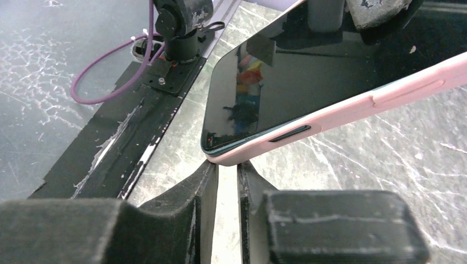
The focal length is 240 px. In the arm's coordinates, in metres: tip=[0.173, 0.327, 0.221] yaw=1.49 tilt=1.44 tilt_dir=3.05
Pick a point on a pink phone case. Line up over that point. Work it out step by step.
Pink phone case: at (441, 77)
Where the gripper would land: (228, 160)
Gap right in the picture ≈ 0.057 m
Gap up in the picture ≈ -0.012 m (measured in the arm's xy plane; from this camera angle, the point appears above the landing spot)
Picture right, in the arm's axes = (cos(yaw), sin(yaw)) = (cos(1.49), sin(1.49)) = (0.081, 0.997)
Picture up, in the arm's axes = (-sin(yaw), cos(yaw)) = (-0.997, 0.081)
Move = gap right × picture right + gap up × picture up = 0.057 × (0.081, 0.997) + (-0.012) × (-0.997, 0.081) = (0.017, 0.056) m
Goal = tip + move = (0.173, 0.327) + (0.017, 0.056) = (0.190, 0.383) m
Distance to move = √(0.017² + 0.056²) = 0.059 m
Lined up to begin with (within 0.02 m)? 0.059 ≥ 0.02, so no
